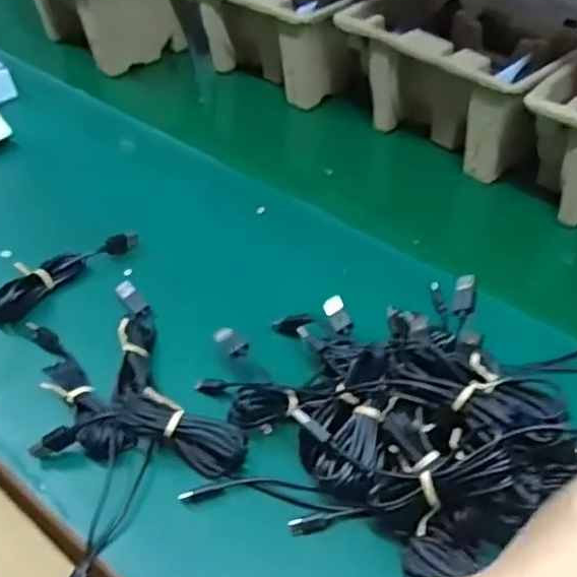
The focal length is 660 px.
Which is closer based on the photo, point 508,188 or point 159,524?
point 159,524

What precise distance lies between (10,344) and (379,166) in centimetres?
44.0

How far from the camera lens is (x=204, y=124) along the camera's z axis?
89.9 cm

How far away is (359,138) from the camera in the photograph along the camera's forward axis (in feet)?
2.541

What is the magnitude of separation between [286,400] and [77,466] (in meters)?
0.149

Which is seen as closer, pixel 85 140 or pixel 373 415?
pixel 373 415

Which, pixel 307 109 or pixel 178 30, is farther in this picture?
pixel 178 30

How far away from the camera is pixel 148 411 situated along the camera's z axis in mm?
433

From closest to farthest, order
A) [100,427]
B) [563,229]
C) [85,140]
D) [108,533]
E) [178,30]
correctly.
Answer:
1. [108,533]
2. [100,427]
3. [563,229]
4. [85,140]
5. [178,30]

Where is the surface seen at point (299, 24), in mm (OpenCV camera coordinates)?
(13, -272, 722)

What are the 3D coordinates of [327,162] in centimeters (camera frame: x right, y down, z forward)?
(4.7, -14.5, 78.8)

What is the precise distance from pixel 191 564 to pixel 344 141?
0.525 metres

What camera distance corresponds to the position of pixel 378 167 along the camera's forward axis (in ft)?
2.513

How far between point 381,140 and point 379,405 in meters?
0.428

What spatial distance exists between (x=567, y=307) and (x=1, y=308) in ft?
1.564

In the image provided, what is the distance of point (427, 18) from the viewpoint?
71.6 cm

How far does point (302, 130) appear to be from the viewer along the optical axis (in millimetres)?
801

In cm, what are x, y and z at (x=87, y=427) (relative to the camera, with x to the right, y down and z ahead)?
(-13.5, 9.4, 44.7)

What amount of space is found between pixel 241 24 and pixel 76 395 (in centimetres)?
53.2

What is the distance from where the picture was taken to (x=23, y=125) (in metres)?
0.773

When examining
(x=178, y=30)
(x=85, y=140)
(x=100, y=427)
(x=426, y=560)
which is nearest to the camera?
(x=426, y=560)

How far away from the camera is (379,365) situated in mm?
408

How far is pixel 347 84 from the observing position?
82.3cm
